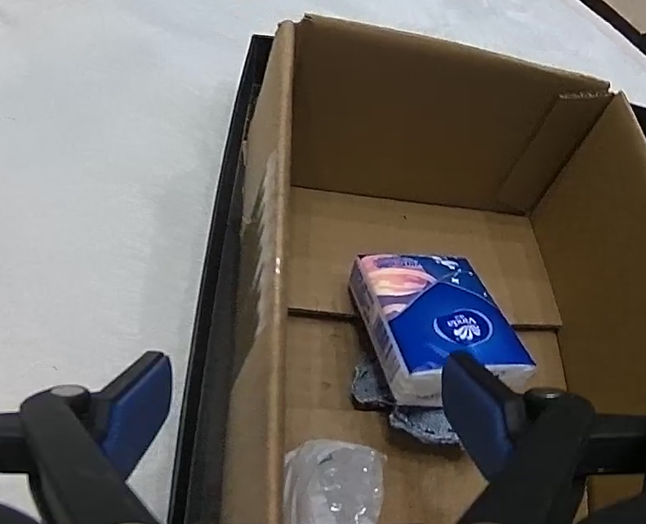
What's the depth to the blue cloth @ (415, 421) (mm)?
The blue cloth @ (415, 421) sits about 215 millimetres away.

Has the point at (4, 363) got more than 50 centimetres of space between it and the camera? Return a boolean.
False

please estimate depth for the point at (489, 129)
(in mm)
I'd estimate 268 millimetres.

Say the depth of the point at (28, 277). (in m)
I'd estimate 0.260 metres.

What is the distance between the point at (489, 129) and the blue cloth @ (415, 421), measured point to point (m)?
roughly 0.137 metres

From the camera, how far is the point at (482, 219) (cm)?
Its depth is about 30.9 centimetres.

